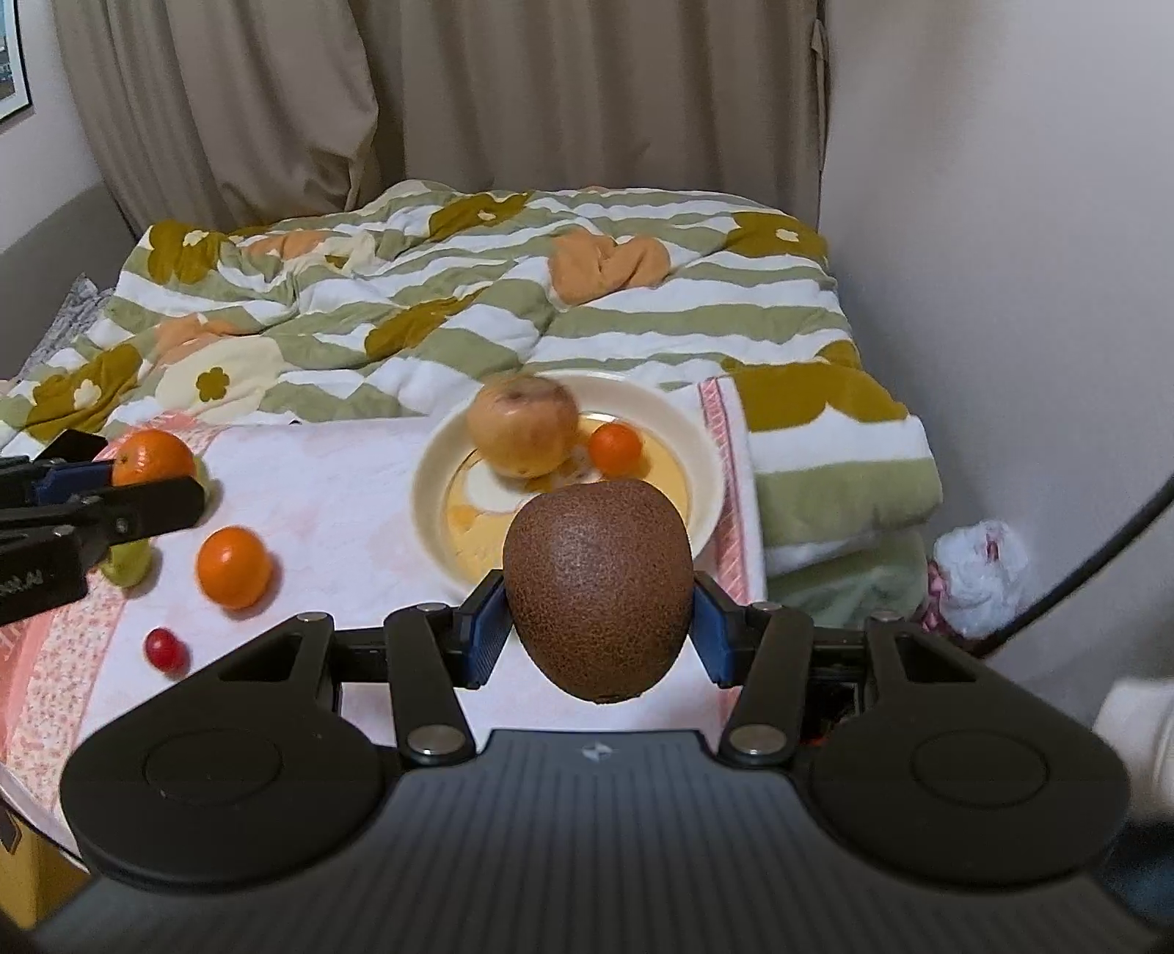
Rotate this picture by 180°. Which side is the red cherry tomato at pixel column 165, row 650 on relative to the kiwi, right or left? right
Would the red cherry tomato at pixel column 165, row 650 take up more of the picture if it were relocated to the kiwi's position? yes
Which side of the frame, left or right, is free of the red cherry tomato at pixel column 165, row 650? right
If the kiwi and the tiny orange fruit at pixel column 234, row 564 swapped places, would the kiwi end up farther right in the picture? no
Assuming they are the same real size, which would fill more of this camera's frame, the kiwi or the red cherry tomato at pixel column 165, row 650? the kiwi
